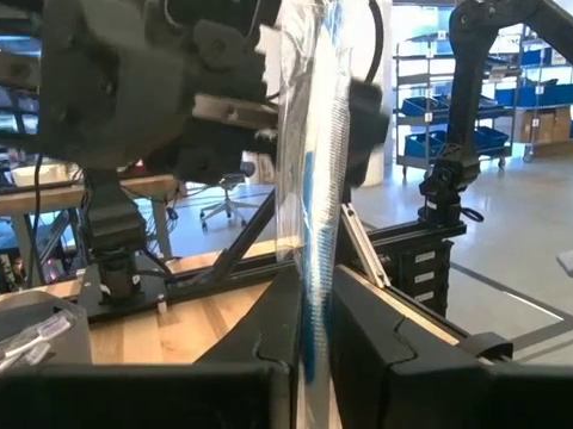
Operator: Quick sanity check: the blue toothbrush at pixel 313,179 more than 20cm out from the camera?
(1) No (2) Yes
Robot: (1) No
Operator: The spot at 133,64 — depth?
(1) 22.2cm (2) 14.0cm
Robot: (2) 14.0cm
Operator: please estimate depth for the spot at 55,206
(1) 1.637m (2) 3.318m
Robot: (1) 1.637m
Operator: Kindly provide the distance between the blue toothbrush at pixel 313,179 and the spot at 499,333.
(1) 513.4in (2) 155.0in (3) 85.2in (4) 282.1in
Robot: (3) 85.2in
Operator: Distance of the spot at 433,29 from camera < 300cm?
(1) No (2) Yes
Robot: (1) No
